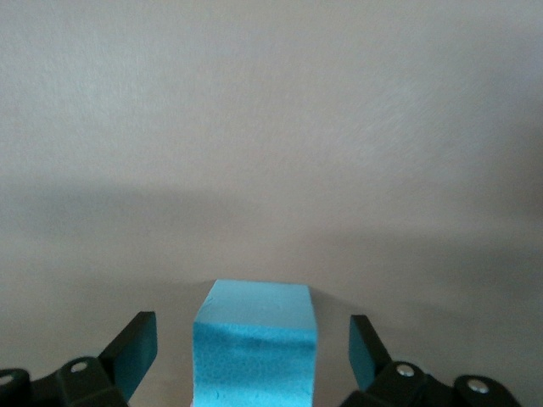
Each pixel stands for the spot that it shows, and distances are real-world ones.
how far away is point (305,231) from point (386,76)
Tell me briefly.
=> The 3D distance between point (386,76) and point (305,231) comes to 10.3 cm.
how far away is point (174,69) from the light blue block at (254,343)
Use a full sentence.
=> The 3D distance between the light blue block at (254,343) and point (174,69) comes to 16.0 cm.
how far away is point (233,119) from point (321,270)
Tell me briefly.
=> The 3D distance between point (321,270) and point (233,119) comes to 10.7 cm.
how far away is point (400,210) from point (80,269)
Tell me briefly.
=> The 3D distance between point (80,269) and point (400,210) comes to 20.7 cm.
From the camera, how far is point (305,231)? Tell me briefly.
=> Point (305,231) has a depth from the camera of 20.4 cm.
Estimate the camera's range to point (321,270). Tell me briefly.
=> Looking through the camera, point (321,270) is about 20.7 cm away.
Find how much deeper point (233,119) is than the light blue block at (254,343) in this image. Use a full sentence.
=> The depth of point (233,119) exceeds that of the light blue block at (254,343) by 4.8 cm.
